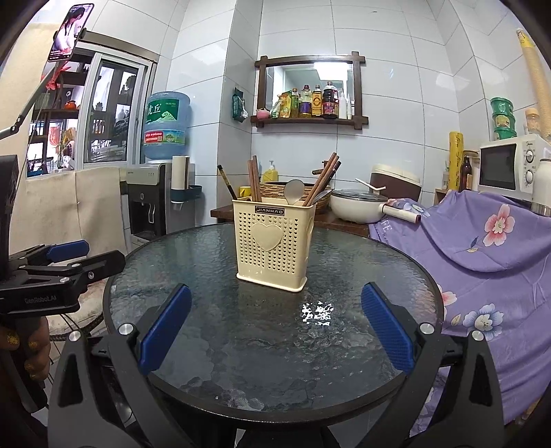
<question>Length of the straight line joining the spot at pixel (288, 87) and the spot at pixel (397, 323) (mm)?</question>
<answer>1551 mm or so.</answer>
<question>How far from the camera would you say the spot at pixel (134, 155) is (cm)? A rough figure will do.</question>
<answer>107 cm or so.</answer>
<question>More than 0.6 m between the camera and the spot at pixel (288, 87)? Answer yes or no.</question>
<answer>Yes.</answer>
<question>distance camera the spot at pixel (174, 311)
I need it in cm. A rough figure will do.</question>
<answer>The spot at pixel (174, 311) sits about 9 cm away.</answer>
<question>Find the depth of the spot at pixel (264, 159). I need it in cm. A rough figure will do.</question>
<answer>I'd estimate 143 cm.</answer>
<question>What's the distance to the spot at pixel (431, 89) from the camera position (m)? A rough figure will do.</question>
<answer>0.92 m.</answer>
